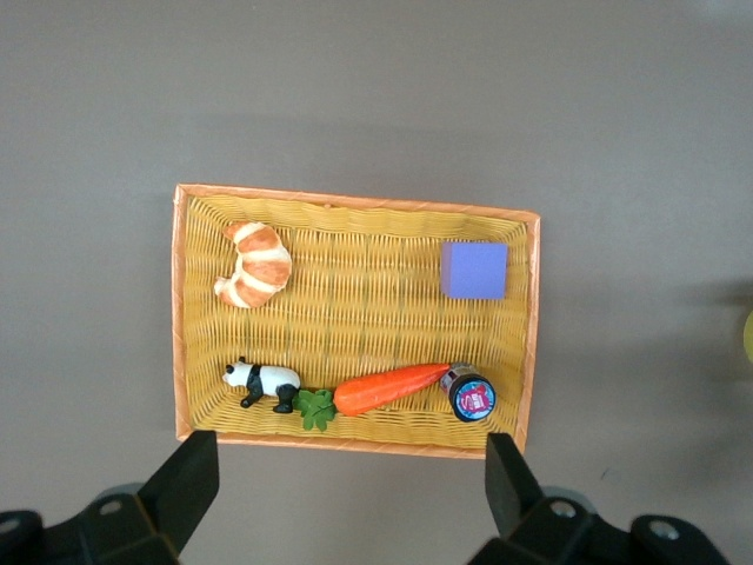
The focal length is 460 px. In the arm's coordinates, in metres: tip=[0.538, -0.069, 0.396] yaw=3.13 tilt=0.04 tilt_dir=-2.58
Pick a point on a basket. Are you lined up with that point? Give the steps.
Basket: pixel (361, 308)
Spot straight below the gripper: (360, 318)
Error right in the image ≈ 0.002 m
Error up in the image ≈ 0.012 m
Image right, in the arm's axes = (cos(yaw), sin(yaw)) = (cos(3.13), sin(3.13)) = (-1.000, 0.012)
Image up, in the arm's axes = (-sin(yaw), cos(yaw)) = (-0.012, -1.000)
Move = error right × image right + error up × image up = 0.002 × (-1.000, 0.012) + 0.012 × (-0.012, -1.000) = (-0.002, -0.012) m
Target = tip + move = (0.538, -0.069) + (-0.002, -0.012) = (0.536, -0.081) m
Distance to move = √((-0.002)² + (-0.012)²) = 0.012 m
Lined up (within 0.02 m)? 0.012 < 0.02, so yes
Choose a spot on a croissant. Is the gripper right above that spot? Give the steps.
Croissant: pixel (262, 264)
Spot straight below the gripper: (360, 318)
Error right in the image ≈ -0.105 m
Error up in the image ≈ 0.069 m
Image right, in the arm's axes = (cos(yaw), sin(yaw)) = (cos(3.13), sin(3.13)) = (-1.000, 0.012)
Image up, in the arm's axes = (-sin(yaw), cos(yaw)) = (-0.012, -1.000)
Move = error right × image right + error up × image up = -0.105 × (-1.000, 0.012) + 0.069 × (-0.012, -1.000) = (0.104, -0.070) m
Target = tip + move = (0.538, -0.069) + (0.104, -0.070) = (0.642, -0.139) m
Distance to move = √(0.104² + (-0.070)²) = 0.125 m
Lined up (within 0.02 m)? 0.125 ≥ 0.02, so no
